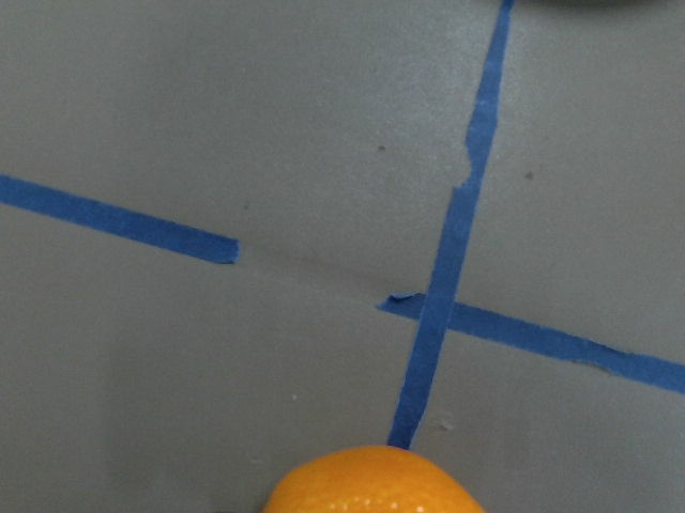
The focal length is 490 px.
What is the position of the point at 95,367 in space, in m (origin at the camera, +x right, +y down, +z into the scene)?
(-0.086, 0.039, 0.171)

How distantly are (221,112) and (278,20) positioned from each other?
0.043 meters

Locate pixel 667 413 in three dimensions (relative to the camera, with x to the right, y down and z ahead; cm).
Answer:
(11.3, 5.6, 17.3)

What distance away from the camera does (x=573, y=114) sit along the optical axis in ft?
0.612

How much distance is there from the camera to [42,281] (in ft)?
0.569

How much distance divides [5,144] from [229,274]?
0.311 ft

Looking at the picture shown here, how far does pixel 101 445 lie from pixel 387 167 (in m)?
0.140

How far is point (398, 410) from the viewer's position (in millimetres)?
172

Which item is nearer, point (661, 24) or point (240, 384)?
point (240, 384)

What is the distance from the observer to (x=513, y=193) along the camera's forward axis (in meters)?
0.183

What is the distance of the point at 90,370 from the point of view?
0.171 m

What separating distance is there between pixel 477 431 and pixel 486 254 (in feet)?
0.204

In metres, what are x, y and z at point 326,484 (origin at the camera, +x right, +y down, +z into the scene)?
(-0.005, 0.070, 0.150)

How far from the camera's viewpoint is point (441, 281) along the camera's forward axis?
0.179 meters

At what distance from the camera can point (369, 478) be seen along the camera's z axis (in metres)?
0.150

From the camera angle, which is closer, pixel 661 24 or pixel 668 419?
pixel 668 419

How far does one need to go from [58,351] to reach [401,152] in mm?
141

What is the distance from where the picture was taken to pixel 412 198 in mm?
183

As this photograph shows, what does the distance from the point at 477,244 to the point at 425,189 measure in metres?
0.028

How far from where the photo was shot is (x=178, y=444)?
16.8cm
